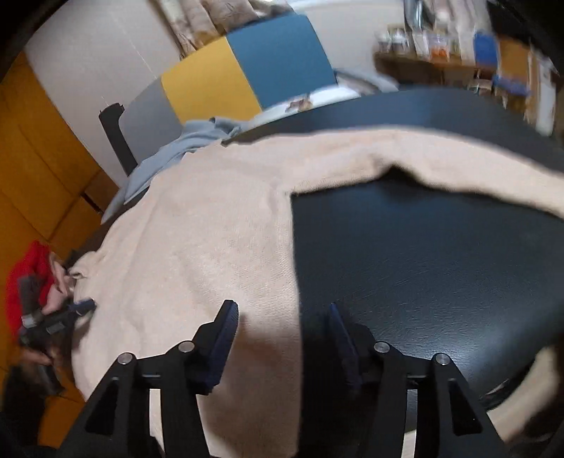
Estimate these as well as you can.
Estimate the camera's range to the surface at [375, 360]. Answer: 7.2 centimetres.
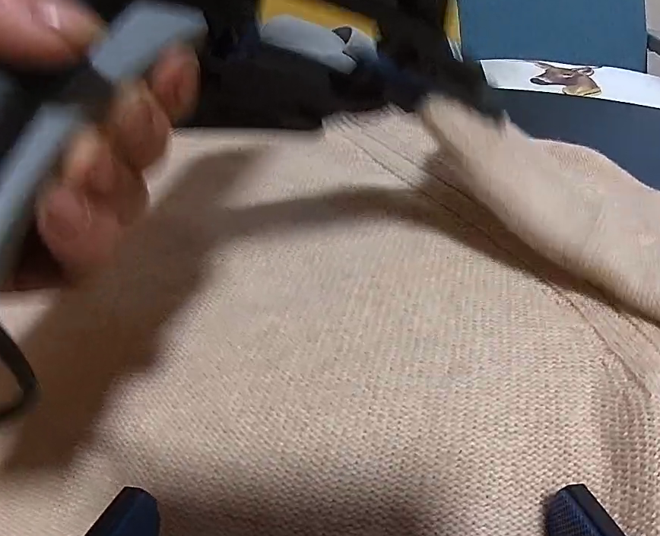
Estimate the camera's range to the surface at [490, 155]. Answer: 16.5 centimetres.
